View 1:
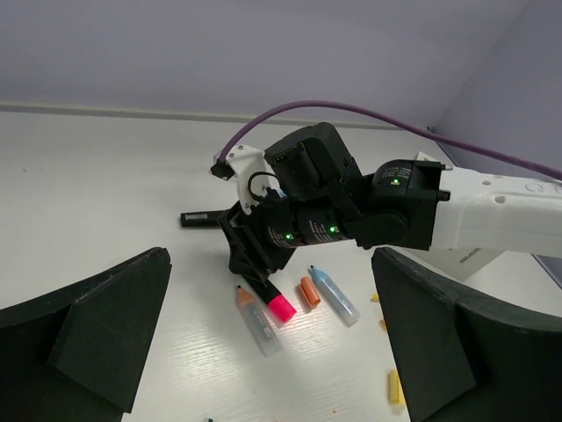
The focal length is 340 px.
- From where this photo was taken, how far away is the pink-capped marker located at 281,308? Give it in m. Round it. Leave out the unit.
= 0.45
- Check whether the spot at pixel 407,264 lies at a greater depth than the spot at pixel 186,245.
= No.
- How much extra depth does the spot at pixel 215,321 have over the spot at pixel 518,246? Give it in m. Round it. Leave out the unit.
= 0.15
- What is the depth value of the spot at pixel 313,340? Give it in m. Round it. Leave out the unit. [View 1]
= 0.45
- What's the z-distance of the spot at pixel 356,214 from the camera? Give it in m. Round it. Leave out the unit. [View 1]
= 0.30
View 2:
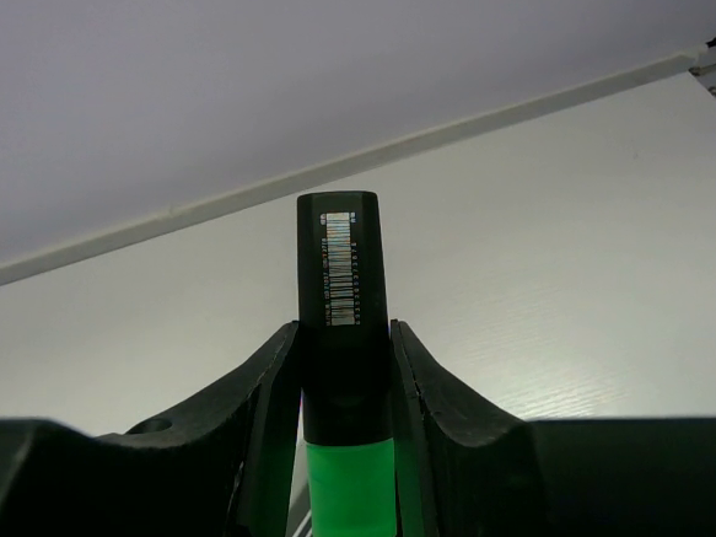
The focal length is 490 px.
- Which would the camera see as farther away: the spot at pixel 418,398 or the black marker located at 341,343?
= black marker located at 341,343
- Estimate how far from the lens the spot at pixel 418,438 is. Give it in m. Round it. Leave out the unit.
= 0.07
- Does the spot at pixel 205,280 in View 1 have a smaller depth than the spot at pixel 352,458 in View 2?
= No.
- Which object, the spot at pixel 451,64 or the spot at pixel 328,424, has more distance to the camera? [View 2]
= spot at pixel 451,64
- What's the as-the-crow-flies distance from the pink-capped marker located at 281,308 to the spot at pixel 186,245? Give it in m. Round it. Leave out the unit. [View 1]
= 0.16
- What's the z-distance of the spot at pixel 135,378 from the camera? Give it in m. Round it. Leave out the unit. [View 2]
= 0.37
